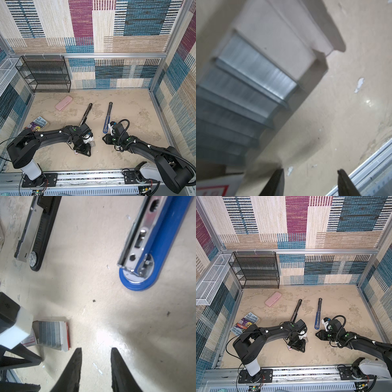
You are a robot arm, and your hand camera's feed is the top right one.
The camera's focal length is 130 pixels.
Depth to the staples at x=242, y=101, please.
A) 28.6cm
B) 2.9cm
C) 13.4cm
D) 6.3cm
D
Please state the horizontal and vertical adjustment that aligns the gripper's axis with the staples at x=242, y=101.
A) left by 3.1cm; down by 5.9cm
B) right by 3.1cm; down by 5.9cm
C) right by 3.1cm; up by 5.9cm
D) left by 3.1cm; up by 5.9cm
D
